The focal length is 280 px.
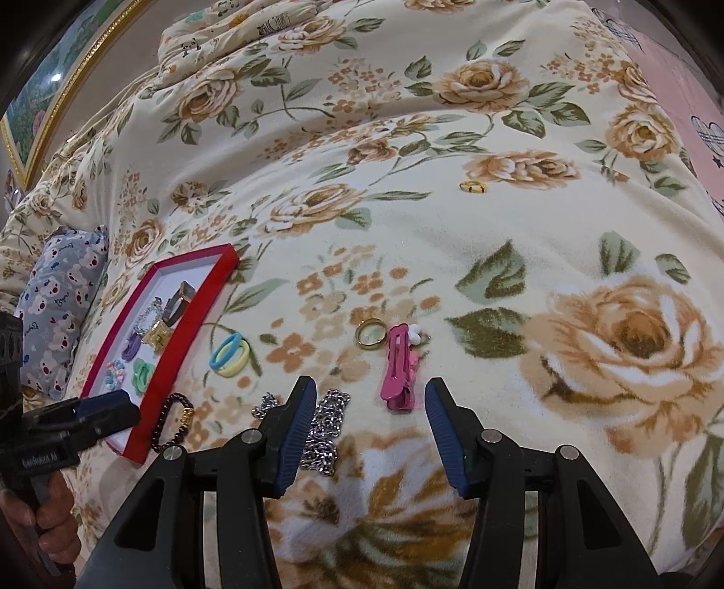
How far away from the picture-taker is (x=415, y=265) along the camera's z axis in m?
0.222

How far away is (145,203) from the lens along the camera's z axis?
0.504 m

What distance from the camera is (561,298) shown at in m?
0.158

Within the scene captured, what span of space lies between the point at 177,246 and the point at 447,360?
56.6 cm

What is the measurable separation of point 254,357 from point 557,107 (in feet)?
1.950

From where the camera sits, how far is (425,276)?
212mm

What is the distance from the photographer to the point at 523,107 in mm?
349

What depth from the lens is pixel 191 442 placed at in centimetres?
17.0

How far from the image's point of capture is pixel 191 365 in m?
0.235

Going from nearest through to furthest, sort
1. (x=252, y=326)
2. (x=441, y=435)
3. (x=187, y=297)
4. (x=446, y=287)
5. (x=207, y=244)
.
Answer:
(x=441, y=435), (x=446, y=287), (x=252, y=326), (x=187, y=297), (x=207, y=244)

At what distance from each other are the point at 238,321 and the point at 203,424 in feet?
0.361

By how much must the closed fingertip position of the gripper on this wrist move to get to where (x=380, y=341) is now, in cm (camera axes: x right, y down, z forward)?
(0.8, -1.6, 5.7)

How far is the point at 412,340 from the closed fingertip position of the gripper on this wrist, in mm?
56

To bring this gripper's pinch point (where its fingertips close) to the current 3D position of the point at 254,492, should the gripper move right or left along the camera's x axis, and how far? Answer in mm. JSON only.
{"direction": "left", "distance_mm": 30}

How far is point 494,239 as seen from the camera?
0.211m

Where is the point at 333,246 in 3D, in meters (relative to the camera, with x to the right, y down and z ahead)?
(-0.034, -0.064, 0.274)

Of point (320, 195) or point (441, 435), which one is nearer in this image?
point (441, 435)

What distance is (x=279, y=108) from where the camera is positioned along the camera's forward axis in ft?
1.435

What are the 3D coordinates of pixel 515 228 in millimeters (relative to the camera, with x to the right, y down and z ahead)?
(129, -72, 211)

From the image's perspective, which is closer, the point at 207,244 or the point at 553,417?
the point at 553,417

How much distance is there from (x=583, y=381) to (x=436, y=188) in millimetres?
249

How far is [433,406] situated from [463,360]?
5.7 cm

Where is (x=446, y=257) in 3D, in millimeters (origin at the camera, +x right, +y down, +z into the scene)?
(64, -43, 217)

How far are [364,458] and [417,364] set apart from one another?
0.065 m

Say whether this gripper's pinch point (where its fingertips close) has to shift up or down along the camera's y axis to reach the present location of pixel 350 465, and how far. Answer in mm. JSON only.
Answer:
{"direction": "down", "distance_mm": 47}

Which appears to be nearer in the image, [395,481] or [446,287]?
[395,481]

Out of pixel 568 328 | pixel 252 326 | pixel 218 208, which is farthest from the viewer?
pixel 218 208
